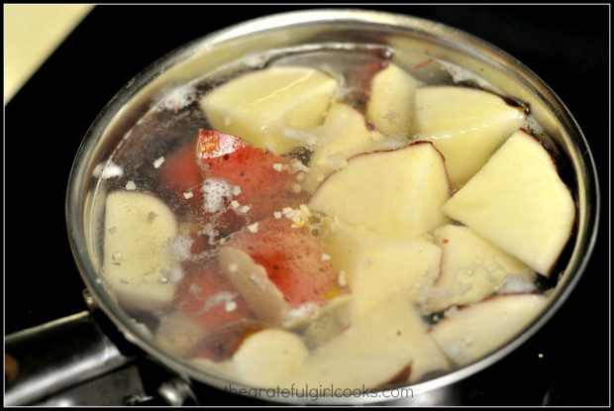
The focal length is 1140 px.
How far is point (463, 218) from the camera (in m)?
0.40
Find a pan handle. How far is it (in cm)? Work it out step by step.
Position in the image: (57, 358)
Edge pixels: (5, 375), (133, 349)
Size in pixels = sqrt((133 - 5)**2 + (375 - 349)**2) = 131 px
Real size ~ 4.1 cm
Distance from the camera = focal length * real size / size in pixels = 1140 * 4.1 / 131 = 35.7 cm
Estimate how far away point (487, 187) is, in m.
0.40
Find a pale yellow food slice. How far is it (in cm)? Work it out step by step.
Position in the image: (519, 203)
Edge pixels: (492, 155), (554, 263)
Size in pixels = sqrt((554 - 492)**2 + (263 - 155)**2) = 125 px
Real size ~ 4.3 cm
Distance from the camera = focal length * real size / size in pixels = 1140 * 4.3 / 125 = 39.2 cm
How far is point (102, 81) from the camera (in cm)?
52.8
